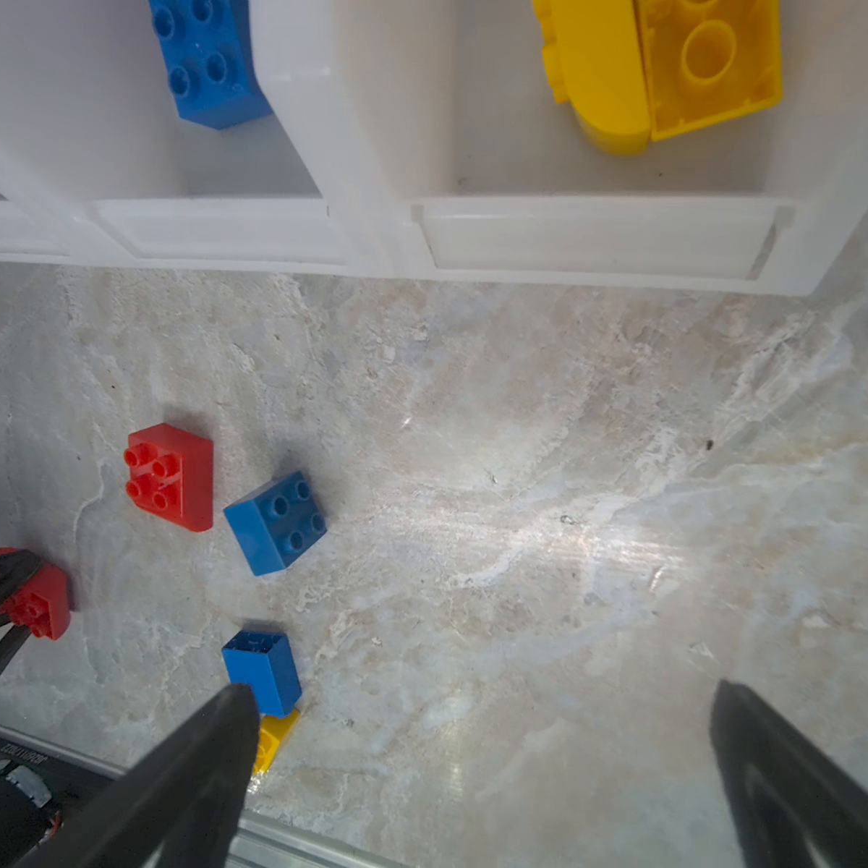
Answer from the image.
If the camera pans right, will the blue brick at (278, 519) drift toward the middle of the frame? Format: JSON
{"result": "no"}
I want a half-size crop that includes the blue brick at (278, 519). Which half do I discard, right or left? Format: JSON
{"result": "right"}
